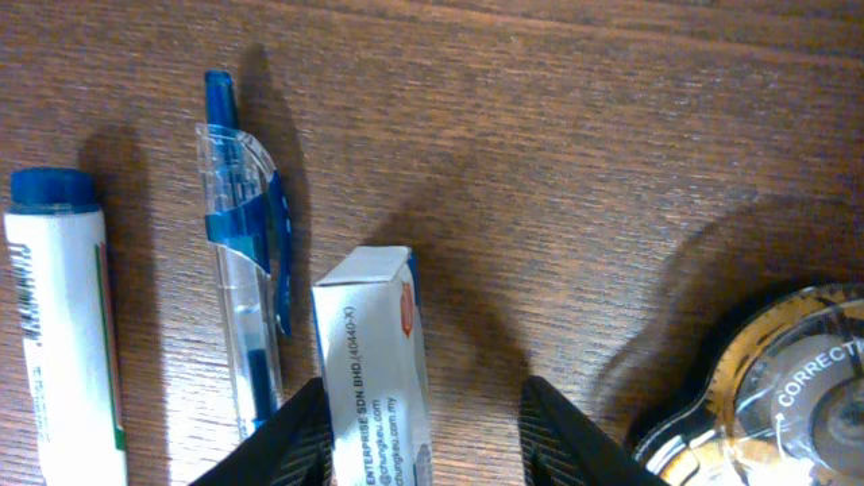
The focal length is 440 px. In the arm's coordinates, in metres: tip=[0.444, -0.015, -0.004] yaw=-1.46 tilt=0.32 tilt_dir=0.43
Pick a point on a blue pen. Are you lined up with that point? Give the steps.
Blue pen: at (245, 197)
Going straight down, the gripper lands at: (427, 399)
Error right in the picture: about -0.037 m
Error up in the picture: about 0.043 m
Picture right, in the arm's axes = (cos(yaw), sin(yaw)) = (cos(-1.46), sin(-1.46)) = (0.111, -0.994)
Picture up, in the arm's axes = (-sin(yaw), cos(yaw)) = (0.994, 0.111)
Move = error right * picture right + error up * picture up = -0.037 * (0.111, -0.994) + 0.043 * (0.994, 0.111) = (0.039, 0.042) m
Target = tip + move = (0.444, -0.015) + (0.039, 0.042) = (0.483, 0.027) m
Length of the move = sqrt(0.039^2 + 0.042^2) = 0.057 m
Lined up (within 0.02 m)? 0.057 >= 0.02, so no
